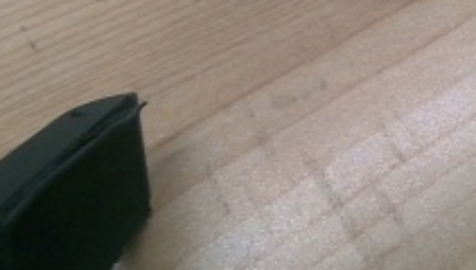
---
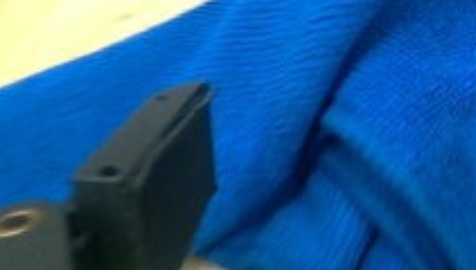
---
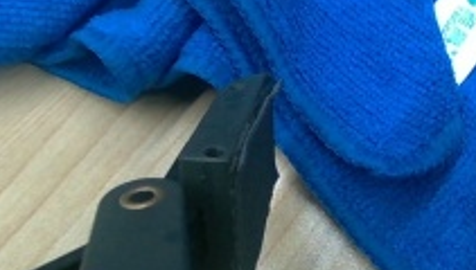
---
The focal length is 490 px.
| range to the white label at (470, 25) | 12 cm. |
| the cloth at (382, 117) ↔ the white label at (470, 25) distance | 4 cm. |
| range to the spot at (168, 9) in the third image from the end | 12 cm. |
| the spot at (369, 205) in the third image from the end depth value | 9 cm. |
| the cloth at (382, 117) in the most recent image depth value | 12 cm. |
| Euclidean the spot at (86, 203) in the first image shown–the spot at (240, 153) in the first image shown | 4 cm. |
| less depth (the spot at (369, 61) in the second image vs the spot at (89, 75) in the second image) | The spot at (369, 61) in the second image. |
